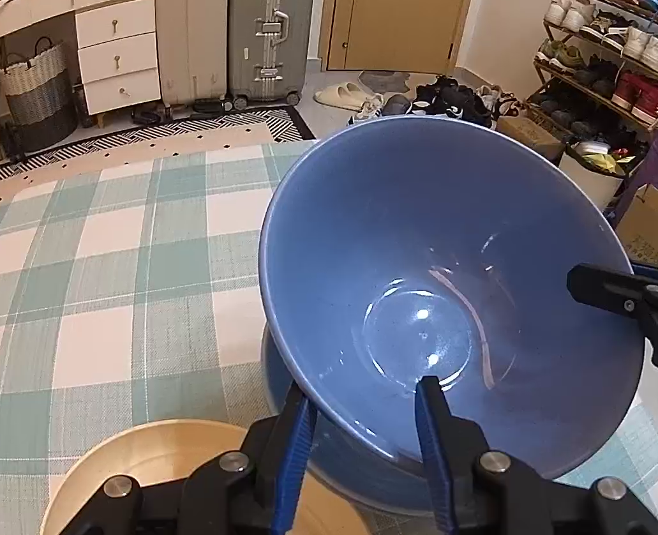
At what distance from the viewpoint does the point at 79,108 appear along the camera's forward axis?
1854 millimetres

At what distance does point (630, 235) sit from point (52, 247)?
5.801ft

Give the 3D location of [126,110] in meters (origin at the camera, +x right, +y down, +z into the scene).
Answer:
(-1.224, -0.940, 1.989)

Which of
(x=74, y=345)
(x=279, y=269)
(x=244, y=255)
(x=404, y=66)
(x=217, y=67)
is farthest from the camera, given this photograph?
(x=404, y=66)

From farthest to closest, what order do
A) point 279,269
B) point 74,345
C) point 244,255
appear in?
point 244,255 → point 74,345 → point 279,269

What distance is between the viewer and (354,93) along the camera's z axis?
2255mm

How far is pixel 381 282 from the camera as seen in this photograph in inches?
7.69

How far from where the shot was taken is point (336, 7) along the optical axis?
7.535ft

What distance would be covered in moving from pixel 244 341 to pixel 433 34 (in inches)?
120.42

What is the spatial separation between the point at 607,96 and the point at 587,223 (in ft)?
6.48

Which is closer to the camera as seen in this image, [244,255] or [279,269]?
[279,269]

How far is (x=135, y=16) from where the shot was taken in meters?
1.49

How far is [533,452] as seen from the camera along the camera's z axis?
0.411 feet

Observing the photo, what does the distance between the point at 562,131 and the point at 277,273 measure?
2190 millimetres

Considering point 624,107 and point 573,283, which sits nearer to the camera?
point 573,283

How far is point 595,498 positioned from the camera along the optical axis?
5.5cm

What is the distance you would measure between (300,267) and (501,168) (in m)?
0.12

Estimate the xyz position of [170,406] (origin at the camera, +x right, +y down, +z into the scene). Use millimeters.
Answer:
(-145, 123, 318)

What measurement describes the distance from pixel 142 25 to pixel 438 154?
206.1cm

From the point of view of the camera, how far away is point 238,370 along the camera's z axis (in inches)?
13.78

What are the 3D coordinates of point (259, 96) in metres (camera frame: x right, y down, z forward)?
(-0.407, -0.966, 2.050)

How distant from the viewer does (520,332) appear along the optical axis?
0.603ft

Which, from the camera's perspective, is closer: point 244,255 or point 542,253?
point 542,253
